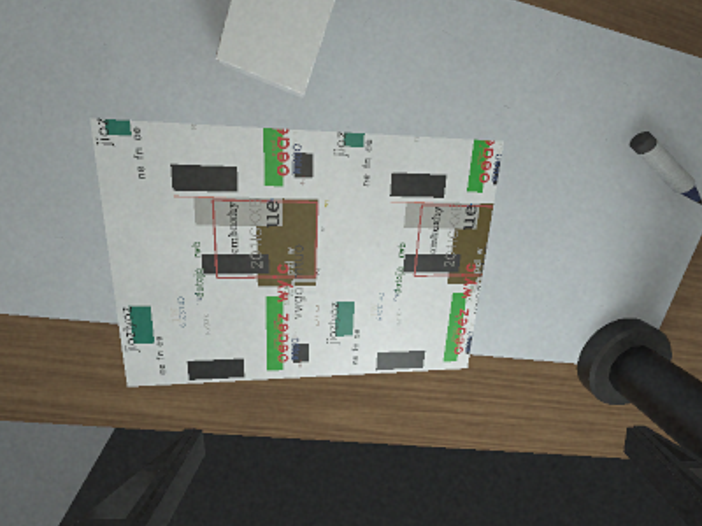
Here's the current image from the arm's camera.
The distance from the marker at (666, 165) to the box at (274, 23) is 32.4cm.
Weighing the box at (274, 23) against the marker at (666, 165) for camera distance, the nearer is the box.
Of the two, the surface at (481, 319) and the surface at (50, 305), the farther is the surface at (481, 319).
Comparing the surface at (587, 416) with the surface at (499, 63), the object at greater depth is the surface at (587, 416).
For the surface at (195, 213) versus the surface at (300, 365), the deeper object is the surface at (300, 365).
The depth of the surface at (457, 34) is 26.4cm.
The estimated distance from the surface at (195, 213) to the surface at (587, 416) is 43.9cm.
